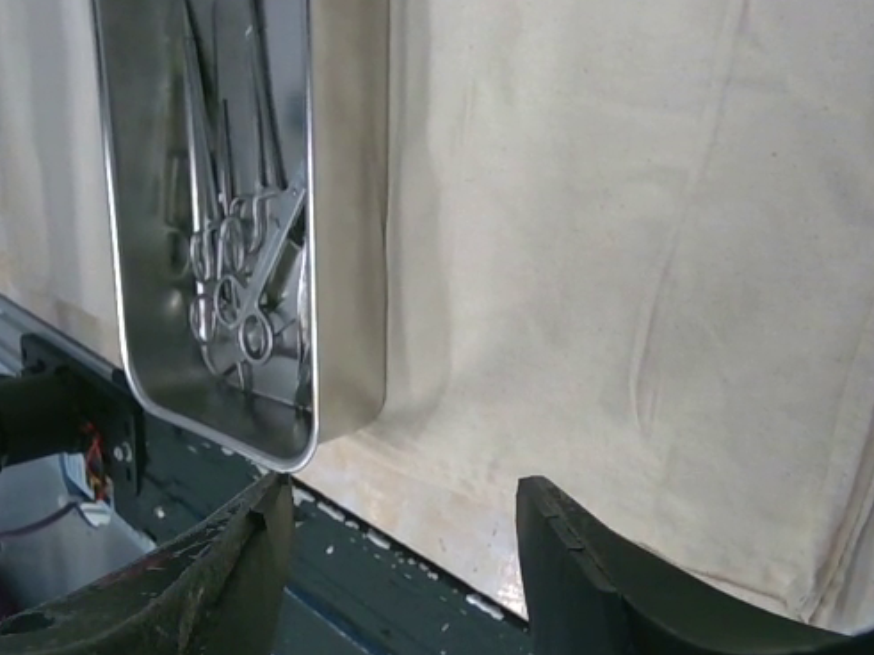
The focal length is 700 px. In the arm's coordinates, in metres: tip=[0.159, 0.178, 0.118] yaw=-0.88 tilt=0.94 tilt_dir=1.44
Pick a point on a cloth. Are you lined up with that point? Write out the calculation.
Cloth: at (695, 168)
Where the gripper would land, going straight down: (628, 387)
Gap right in the image ≈ 0.016 m
Gap up in the image ≈ 0.067 m
Image right, in the arm's axes = (cos(yaw), sin(yaw)) = (cos(-0.88), sin(-0.88)) = (0.637, -0.771)
Image up, in the arm's axes = (-sin(yaw), cos(yaw)) = (0.771, 0.637)
Move = gap right × image right + gap up × image up = 0.016 × (0.637, -0.771) + 0.067 × (0.771, 0.637) = (0.062, 0.030) m
Target = tip + move = (0.159, 0.178) + (0.062, 0.030) = (0.221, 0.208) m
Distance to move = √(0.062² + 0.030²) = 0.069 m
Lined up (within 0.02 m)? 0.069 ≥ 0.02, so no
